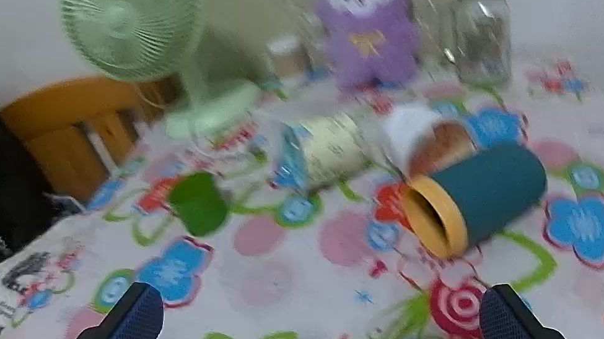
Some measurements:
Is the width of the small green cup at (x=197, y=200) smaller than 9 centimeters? yes
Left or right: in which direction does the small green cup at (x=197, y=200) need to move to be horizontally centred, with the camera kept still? right
